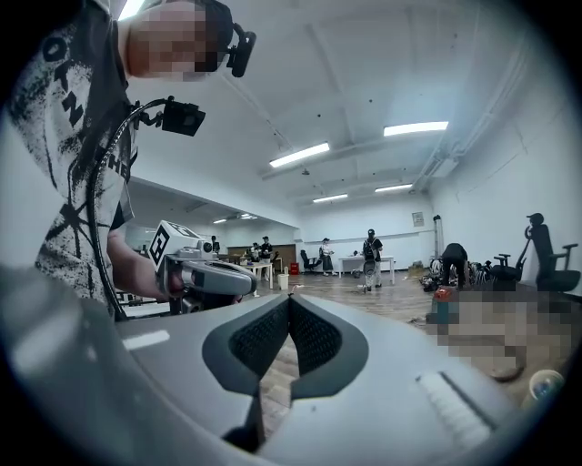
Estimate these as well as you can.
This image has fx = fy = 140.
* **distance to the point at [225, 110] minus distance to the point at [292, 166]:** -1.6 m
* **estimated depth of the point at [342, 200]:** 5.2 m
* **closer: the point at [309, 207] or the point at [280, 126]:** The point at [280, 126]
